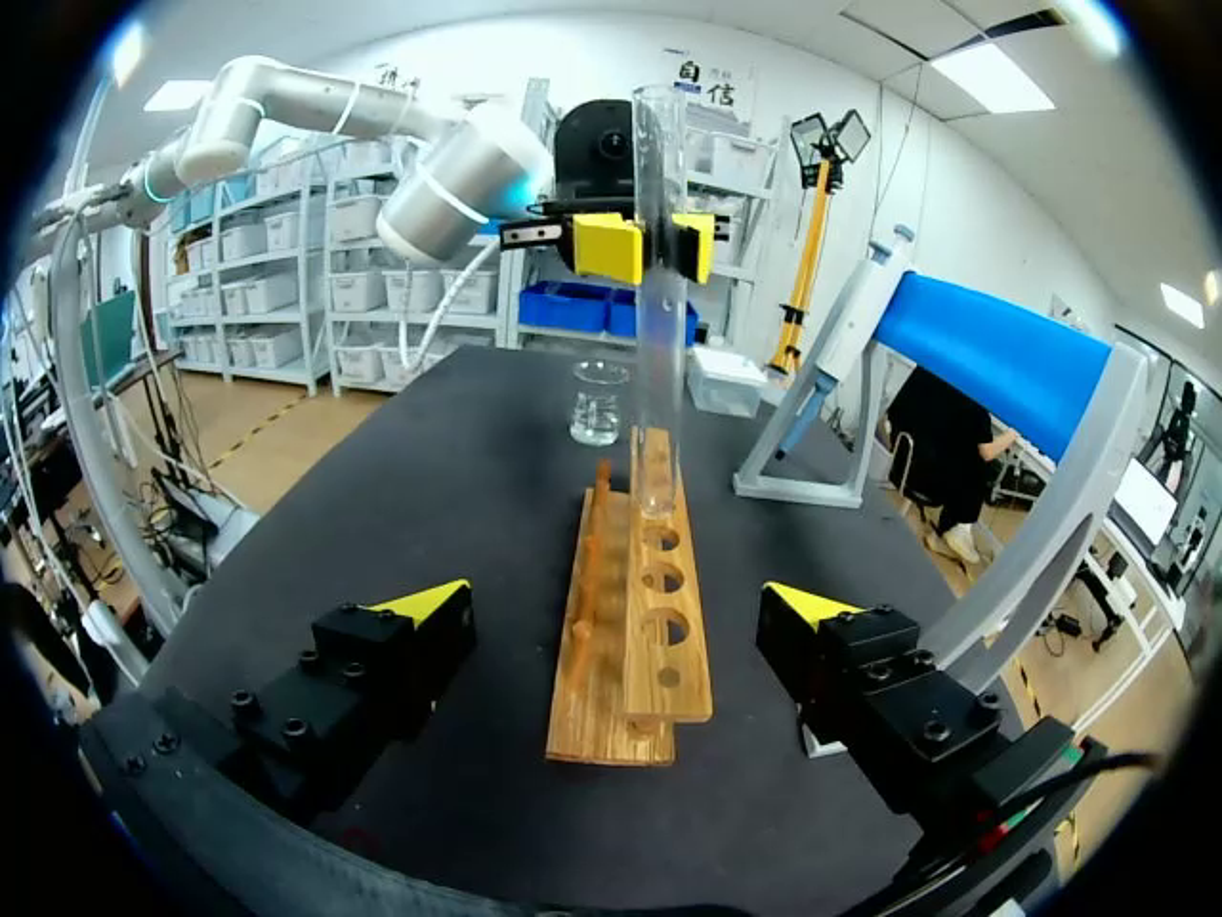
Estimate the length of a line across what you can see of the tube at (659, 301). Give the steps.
Real size: about 2.0 cm
Edges: (636, 301), (686, 301)
Size in the image = 686 - 636 = 50 px
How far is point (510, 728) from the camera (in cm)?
17.8
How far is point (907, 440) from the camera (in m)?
1.299
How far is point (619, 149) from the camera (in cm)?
19.3
